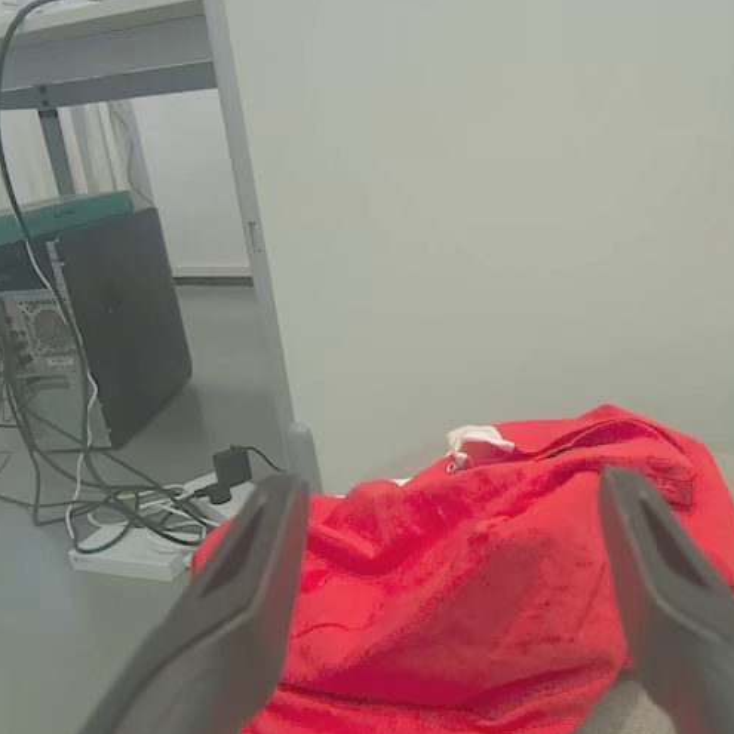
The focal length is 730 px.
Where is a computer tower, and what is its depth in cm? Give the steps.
Position in the image: (101, 257)
Endpoints: (63, 230), (118, 446)
Span in pixels = sqrt((118 - 63)^2 + (446 - 230)^2) = 223 px
Real span ≈ 47.8 cm
Distance from the camera = focal length * real span / span in pixels = 730 * 47.8 / 223 = 156.5 cm
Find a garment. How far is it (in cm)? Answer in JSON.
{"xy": [457, 639], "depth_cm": 24.6}
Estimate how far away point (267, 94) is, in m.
0.801
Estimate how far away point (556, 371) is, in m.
0.823
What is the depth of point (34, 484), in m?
1.490
